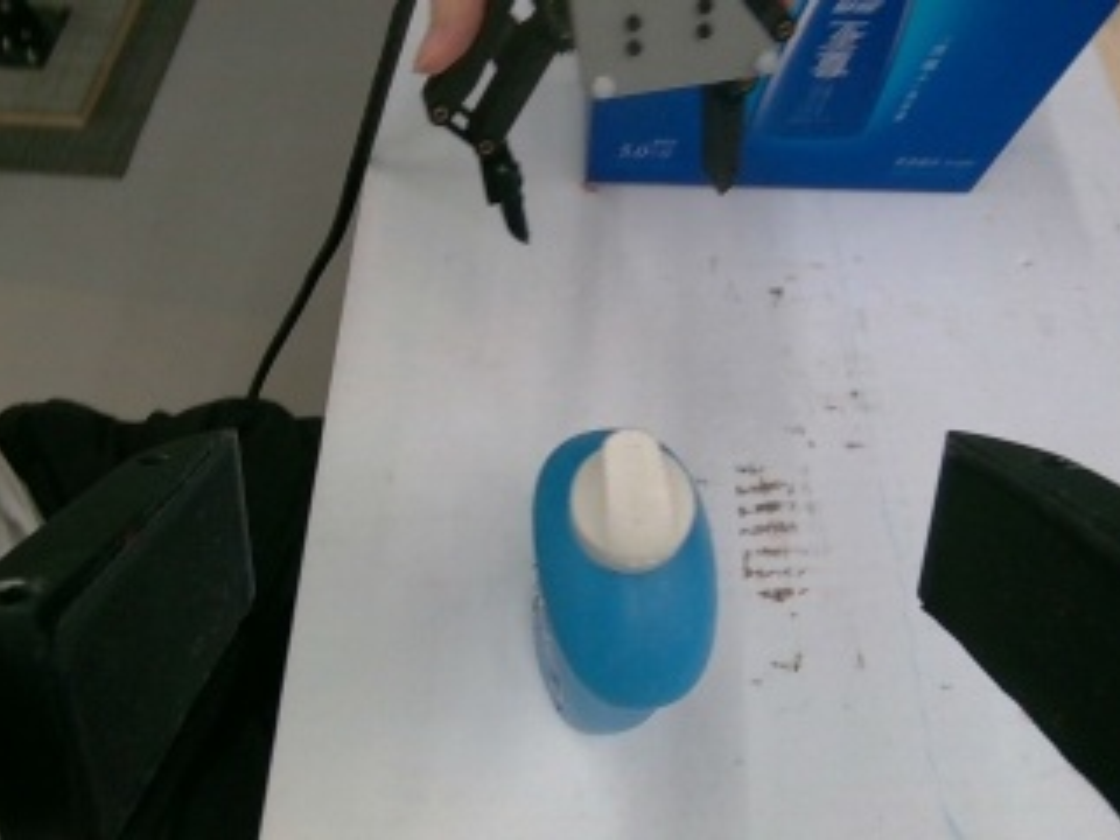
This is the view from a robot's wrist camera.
The way the white cap @ (631, 488) must go, vertically in the frame, to land at the box @ (904, 92) is up.
In this photo, the way the box @ (904, 92) must go, left or right, to reach the white cap @ (631, 488) is left.
Camera depth of the box @ (904, 92) relative to the bottle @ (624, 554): farther.
Moving the box @ (904, 92) over to the bottle requires a horizontal shift in the frame to the left.
toward the box @ (904, 92), the camera-relative depth direction for the white cap @ (631, 488): farther
